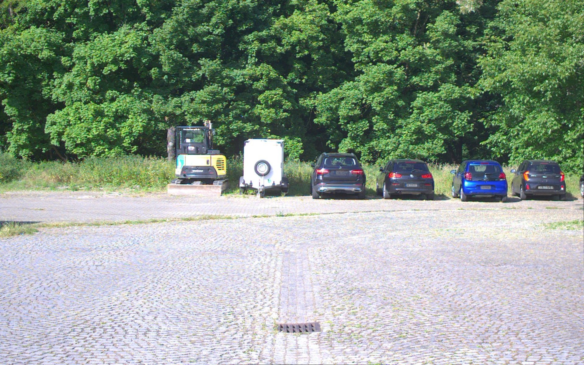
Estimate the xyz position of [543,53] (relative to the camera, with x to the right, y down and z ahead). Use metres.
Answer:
(11.05, -5.41, 45.37)

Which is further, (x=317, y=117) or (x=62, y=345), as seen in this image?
(x=317, y=117)

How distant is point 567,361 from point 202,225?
656 inches

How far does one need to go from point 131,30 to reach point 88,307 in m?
40.1

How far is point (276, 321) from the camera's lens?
418 inches

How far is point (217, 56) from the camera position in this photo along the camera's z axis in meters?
50.7

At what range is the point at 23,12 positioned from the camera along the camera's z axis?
5317 centimetres

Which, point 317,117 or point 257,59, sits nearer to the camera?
point 257,59

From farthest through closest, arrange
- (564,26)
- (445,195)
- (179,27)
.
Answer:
1. (179,27)
2. (564,26)
3. (445,195)

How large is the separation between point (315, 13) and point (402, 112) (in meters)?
7.00

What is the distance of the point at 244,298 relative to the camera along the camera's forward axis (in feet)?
39.6

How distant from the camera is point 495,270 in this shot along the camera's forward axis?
14.3 metres

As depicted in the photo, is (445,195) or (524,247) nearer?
(524,247)

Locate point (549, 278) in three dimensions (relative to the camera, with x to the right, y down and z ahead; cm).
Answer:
(330, 127, 1329)

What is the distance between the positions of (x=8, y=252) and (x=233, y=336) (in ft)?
29.8

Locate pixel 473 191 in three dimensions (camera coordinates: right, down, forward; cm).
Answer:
(638, 44, 3631)

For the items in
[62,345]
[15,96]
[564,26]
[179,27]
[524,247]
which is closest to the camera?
[62,345]

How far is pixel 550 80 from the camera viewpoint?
45790mm

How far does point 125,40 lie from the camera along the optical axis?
48953 mm

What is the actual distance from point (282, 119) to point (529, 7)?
40.8 ft

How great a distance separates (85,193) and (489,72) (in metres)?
27.2

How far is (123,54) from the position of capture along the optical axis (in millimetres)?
47829

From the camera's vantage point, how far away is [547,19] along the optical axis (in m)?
46.0
